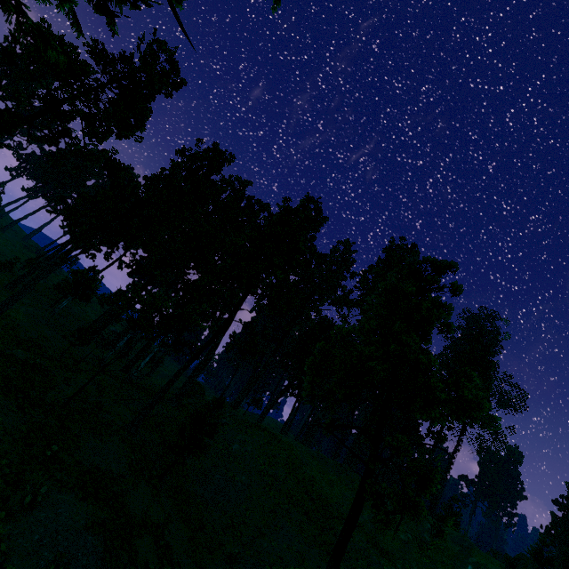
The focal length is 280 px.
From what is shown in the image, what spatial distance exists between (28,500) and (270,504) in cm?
2001

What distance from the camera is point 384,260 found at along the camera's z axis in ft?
179

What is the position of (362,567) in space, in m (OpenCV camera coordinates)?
(6.42, 23.36, 23.47)

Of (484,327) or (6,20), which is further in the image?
(484,327)

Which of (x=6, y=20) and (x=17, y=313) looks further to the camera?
(x=17, y=313)

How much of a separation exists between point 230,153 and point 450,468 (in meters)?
79.1

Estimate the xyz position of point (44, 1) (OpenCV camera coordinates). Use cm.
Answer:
(-1536, -1809, 1817)

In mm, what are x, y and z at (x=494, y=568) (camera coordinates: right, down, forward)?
(22103, 29860, 29906)

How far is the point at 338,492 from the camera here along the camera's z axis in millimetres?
32719

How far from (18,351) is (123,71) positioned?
110 feet

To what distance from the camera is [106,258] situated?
211 ft

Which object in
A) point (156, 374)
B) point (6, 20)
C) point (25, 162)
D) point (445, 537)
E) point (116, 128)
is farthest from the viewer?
point (25, 162)

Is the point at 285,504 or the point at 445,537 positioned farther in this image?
the point at 285,504

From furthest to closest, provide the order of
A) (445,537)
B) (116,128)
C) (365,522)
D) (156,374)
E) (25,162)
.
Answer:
(25,162), (156,374), (116,128), (365,522), (445,537)

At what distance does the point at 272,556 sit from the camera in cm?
1958

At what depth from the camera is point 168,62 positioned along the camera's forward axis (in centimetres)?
3747

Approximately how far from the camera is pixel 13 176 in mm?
74188

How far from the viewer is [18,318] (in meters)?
28.9

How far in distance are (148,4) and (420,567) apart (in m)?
57.1

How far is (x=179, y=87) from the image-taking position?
3800cm

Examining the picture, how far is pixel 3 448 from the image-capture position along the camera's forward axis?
1181 cm

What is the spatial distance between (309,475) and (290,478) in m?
4.47

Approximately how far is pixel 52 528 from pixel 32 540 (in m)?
0.58
